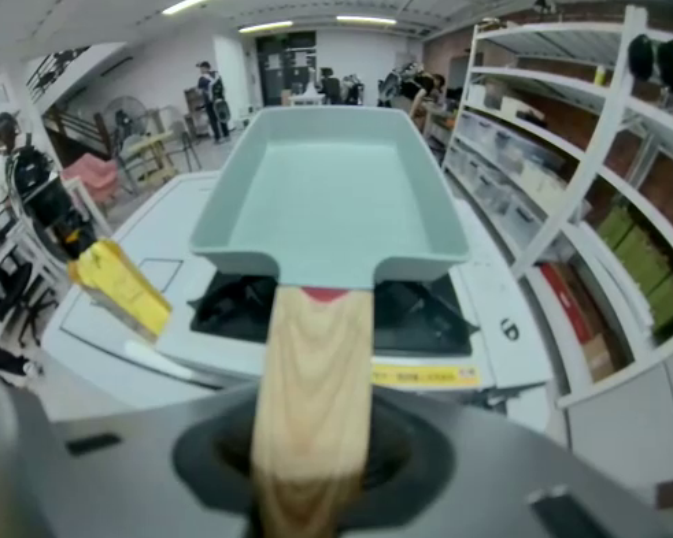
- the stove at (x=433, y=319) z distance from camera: 15 cm
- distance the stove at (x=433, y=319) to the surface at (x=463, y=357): 4 cm
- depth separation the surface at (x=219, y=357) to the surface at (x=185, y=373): 6 cm
